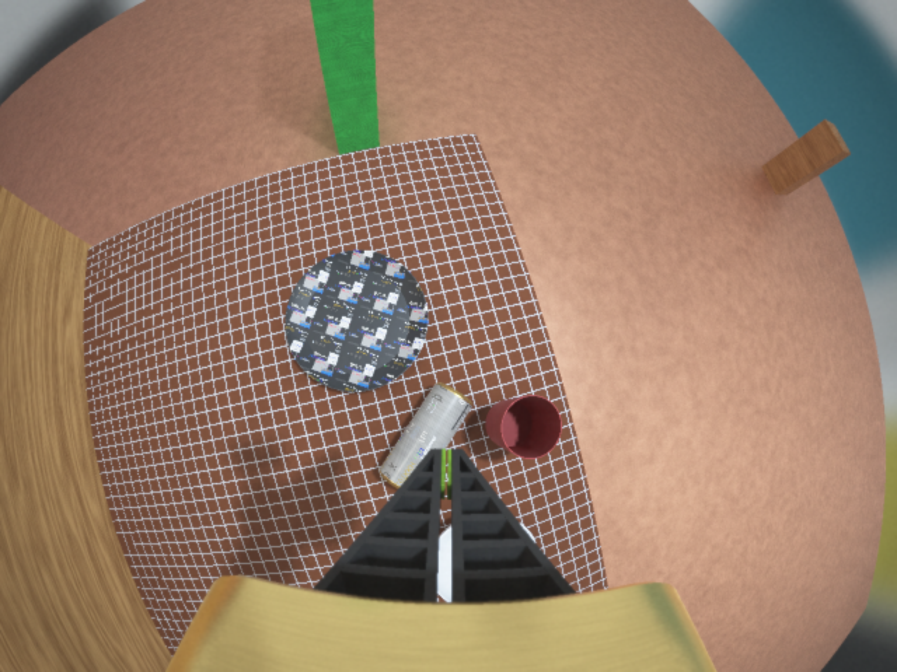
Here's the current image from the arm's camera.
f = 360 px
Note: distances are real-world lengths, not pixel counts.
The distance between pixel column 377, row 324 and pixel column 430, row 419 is 14.5 centimeters.
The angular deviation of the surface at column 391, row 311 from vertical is 90°.
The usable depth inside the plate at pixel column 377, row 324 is 1.3 centimeters.
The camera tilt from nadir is 13°.
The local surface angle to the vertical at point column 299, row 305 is 61°.
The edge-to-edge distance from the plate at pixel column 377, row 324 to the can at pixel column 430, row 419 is 3.8 centimeters.
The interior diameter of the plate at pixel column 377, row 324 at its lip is 18.5 centimeters.
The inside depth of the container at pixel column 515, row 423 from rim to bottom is 8.9 centimeters.
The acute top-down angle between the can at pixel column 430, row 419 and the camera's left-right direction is 57°.
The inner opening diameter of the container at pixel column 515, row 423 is 6.8 centimeters.
